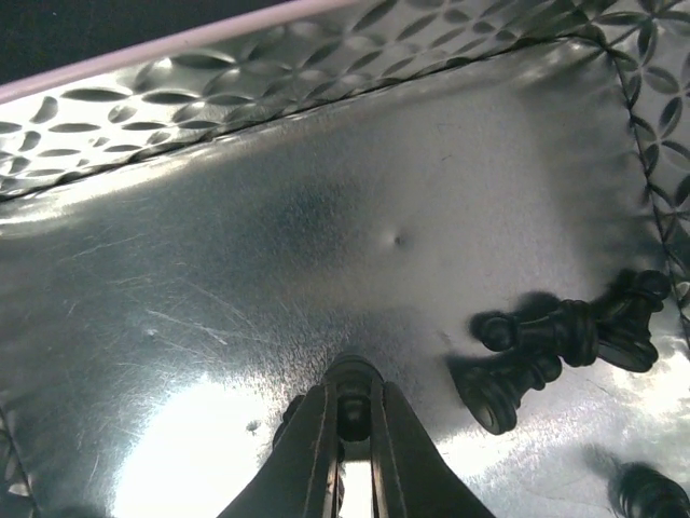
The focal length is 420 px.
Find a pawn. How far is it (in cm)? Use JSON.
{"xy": [492, 391], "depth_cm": 9.6}
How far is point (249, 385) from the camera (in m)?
0.105
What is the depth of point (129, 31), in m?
0.102
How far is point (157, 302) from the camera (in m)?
0.103
